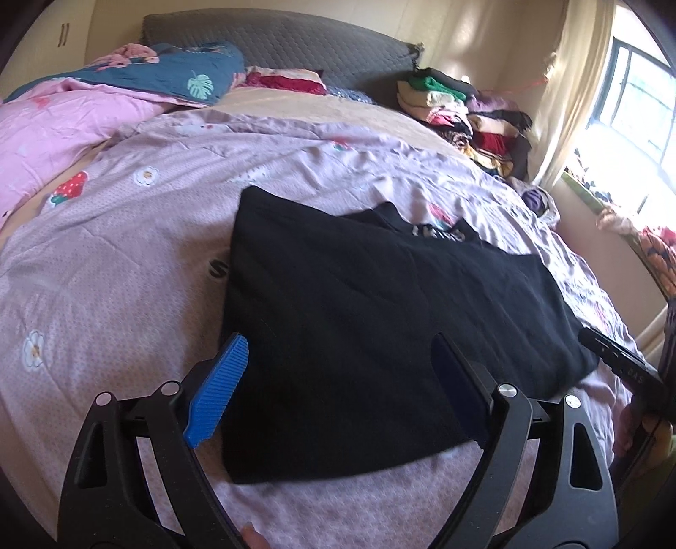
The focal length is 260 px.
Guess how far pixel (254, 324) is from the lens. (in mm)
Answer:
That's 143 mm.
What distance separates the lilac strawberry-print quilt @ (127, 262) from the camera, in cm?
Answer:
That's 16.5 cm.
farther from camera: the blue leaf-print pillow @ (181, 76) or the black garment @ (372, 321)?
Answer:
The blue leaf-print pillow is further away.
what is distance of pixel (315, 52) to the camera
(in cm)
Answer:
134.9 cm from the camera.
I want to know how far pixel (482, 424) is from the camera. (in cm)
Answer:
I'd say 6.1 cm.
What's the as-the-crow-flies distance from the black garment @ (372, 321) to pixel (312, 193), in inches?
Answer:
Best guess: 8.1 in.
